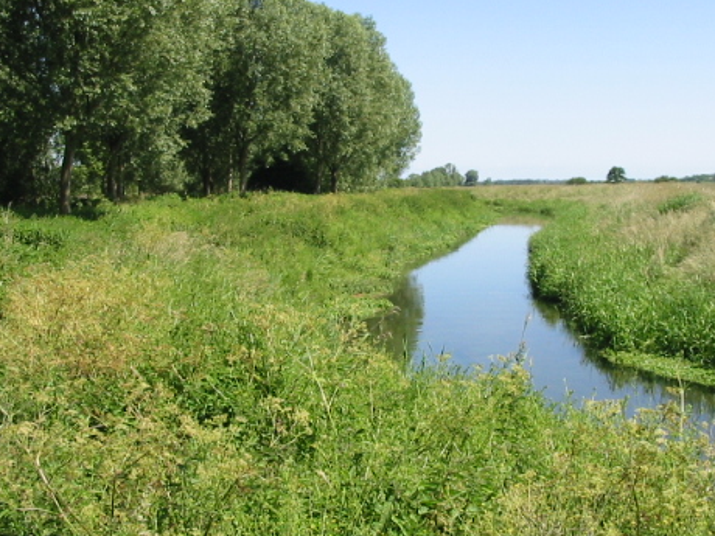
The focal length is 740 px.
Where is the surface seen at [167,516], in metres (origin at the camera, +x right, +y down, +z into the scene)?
(-0.94, 1.23, 3.65)

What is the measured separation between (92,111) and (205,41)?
227 inches

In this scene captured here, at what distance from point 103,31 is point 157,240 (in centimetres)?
701

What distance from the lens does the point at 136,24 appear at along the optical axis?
18152 mm

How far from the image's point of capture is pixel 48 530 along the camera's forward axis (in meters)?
3.23

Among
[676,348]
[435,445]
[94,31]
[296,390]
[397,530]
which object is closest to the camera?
[397,530]

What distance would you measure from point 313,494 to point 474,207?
147ft

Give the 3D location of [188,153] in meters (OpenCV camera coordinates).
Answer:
(-7.62, -5.20, 33.73)

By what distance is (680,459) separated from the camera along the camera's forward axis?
149 inches

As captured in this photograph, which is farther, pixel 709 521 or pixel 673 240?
pixel 673 240

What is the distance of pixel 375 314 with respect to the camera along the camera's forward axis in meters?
14.5

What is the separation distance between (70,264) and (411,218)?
23647 millimetres

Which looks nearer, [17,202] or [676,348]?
[676,348]

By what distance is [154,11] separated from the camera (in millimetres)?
17958

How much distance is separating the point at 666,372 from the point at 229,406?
25.1 feet

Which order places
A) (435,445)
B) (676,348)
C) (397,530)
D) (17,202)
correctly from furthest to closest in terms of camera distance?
(17,202)
(676,348)
(435,445)
(397,530)

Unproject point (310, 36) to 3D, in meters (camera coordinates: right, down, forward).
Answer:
(-2.01, -9.85, 31.69)

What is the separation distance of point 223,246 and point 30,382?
424 inches

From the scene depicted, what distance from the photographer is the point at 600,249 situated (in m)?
20.0

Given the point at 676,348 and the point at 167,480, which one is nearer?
the point at 167,480

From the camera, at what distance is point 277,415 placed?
5.17 meters

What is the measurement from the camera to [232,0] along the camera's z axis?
2957cm

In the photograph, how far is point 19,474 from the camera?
3783 millimetres
